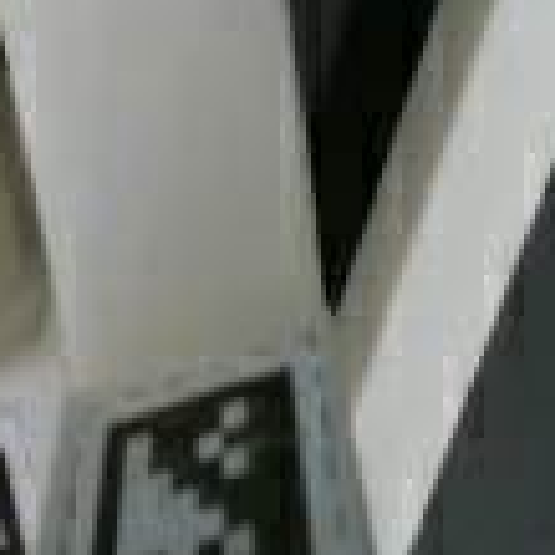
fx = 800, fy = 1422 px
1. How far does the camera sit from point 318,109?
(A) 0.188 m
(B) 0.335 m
A
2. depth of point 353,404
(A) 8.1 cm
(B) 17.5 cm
B
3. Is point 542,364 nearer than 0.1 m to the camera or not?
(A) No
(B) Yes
A
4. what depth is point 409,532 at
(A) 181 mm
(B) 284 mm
A
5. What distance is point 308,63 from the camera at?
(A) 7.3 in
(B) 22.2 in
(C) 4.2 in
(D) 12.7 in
A
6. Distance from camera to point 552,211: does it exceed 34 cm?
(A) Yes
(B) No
B
